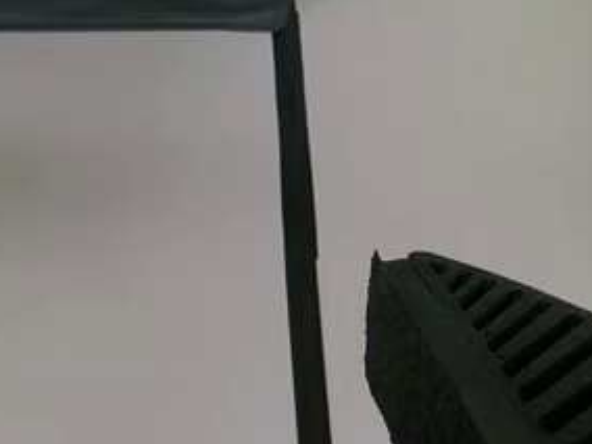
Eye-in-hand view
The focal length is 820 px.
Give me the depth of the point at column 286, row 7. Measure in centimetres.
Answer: Roughly 53.7 cm
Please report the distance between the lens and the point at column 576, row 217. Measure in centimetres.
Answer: Roughly 53.1 cm
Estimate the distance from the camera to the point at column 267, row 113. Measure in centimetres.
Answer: Roughly 51.8 cm
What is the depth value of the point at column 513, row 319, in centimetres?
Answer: Roughly 10.1 cm
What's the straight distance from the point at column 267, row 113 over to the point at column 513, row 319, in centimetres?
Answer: Roughly 42.7 cm
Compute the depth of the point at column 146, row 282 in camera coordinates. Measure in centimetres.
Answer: Roughly 45.4 cm
